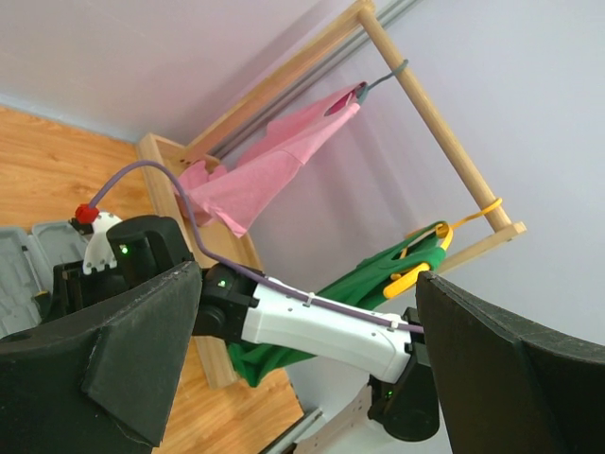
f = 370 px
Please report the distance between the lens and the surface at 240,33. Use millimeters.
741 millimeters
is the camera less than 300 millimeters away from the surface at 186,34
No
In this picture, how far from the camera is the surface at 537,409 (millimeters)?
69 millimeters
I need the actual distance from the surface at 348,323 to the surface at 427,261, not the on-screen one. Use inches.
5.9 inches
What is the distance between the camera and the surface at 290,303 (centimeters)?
40.0 centimeters
